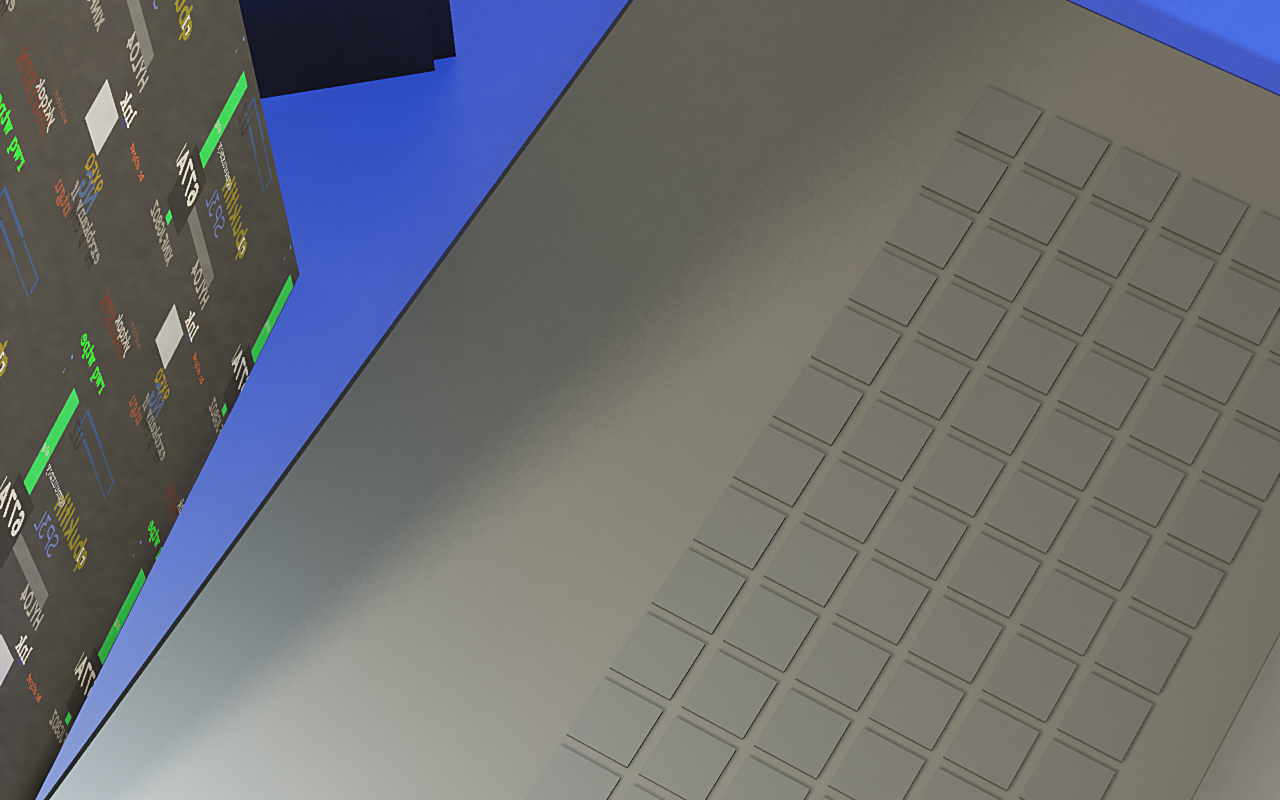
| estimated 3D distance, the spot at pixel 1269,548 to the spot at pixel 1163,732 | 54 millimetres |
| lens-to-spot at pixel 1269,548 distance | 680 millimetres |
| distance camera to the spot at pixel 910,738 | 657 millimetres |
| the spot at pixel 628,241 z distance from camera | 724 millimetres |
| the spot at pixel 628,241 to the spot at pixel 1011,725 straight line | 157 millimetres |
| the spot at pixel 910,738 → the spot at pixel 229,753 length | 154 millimetres |
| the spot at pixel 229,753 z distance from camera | 659 millimetres |
